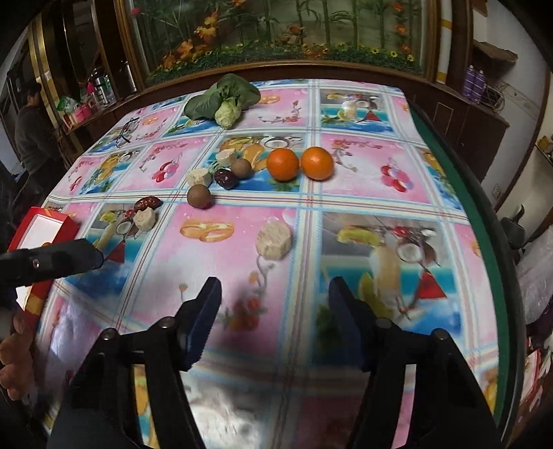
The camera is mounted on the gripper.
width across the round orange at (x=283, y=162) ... 0.030 m.
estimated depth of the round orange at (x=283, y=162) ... 0.188 m.
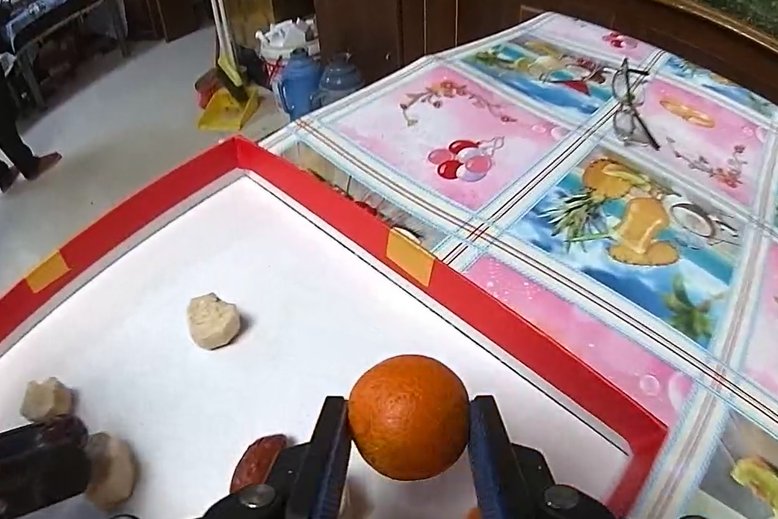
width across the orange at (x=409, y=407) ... 0.029 m.
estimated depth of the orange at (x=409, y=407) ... 0.106 m.
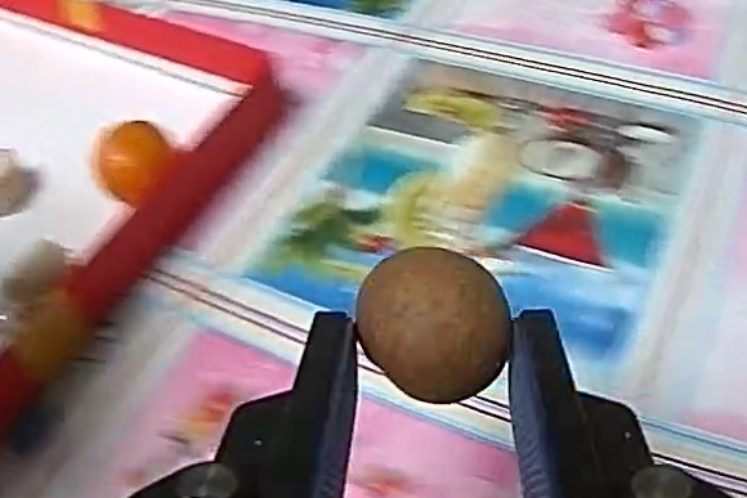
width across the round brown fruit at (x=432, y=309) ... 0.024 m.
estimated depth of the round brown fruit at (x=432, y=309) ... 0.111 m.
